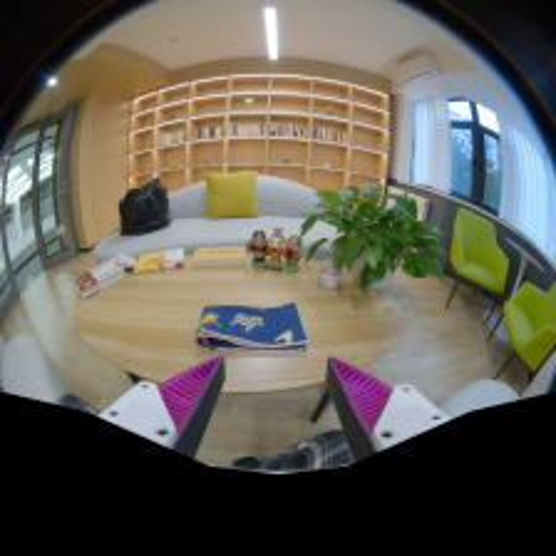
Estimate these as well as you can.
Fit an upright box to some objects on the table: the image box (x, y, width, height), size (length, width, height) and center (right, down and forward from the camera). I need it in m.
magazine: [196, 303, 112, 52], [0.241, 0.130, 0.037], [-0.061, 0.111, 0.497] m

